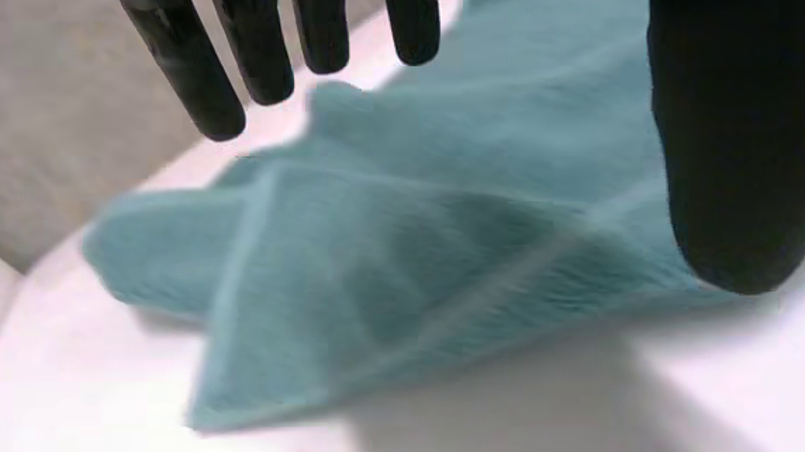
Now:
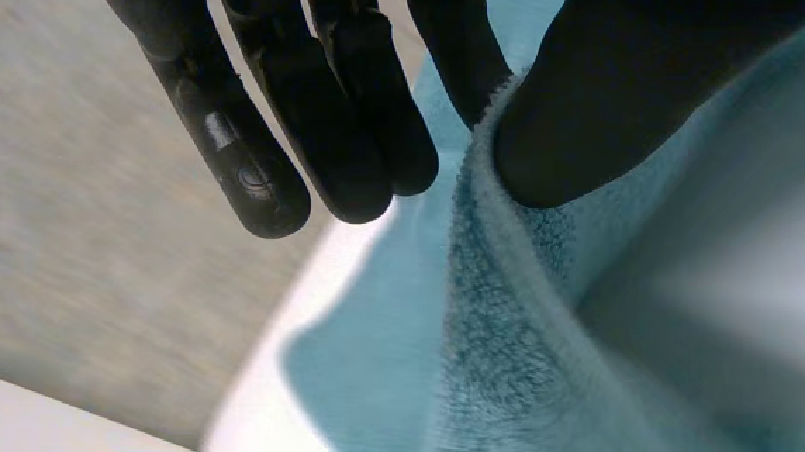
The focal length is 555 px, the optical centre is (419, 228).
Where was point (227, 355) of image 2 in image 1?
[83, 199]
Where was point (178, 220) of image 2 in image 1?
[76, 59]
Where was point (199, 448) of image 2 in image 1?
[25, 271]
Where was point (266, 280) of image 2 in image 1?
[144, 147]
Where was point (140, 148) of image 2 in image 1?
out of view
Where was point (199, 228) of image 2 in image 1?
[95, 75]
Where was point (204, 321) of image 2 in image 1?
[71, 161]
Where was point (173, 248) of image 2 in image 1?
[63, 83]
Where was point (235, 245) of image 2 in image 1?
[126, 104]
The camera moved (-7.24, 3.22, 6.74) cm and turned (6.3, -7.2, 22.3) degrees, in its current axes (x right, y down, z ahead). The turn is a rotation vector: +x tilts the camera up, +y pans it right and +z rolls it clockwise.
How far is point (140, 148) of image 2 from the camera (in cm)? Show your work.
In image 1: out of view, so can't triangulate
Estimated depth ≈ 58.1 cm
